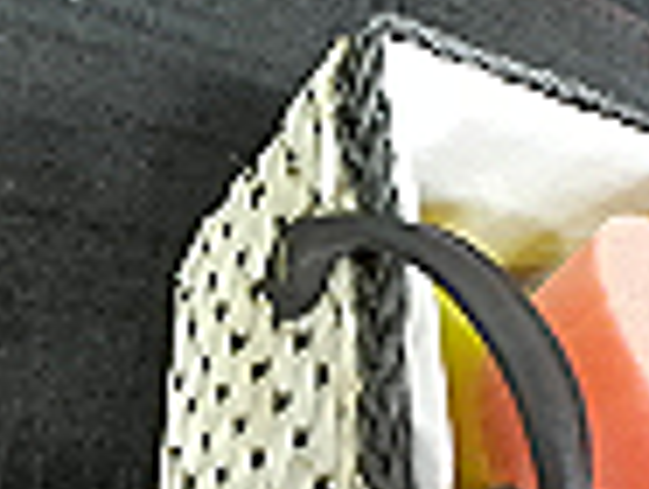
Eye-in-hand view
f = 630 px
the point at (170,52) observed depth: 402 mm.
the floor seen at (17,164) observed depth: 361 mm.
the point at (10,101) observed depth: 363 mm.
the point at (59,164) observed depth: 370 mm.
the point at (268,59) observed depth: 428 mm.
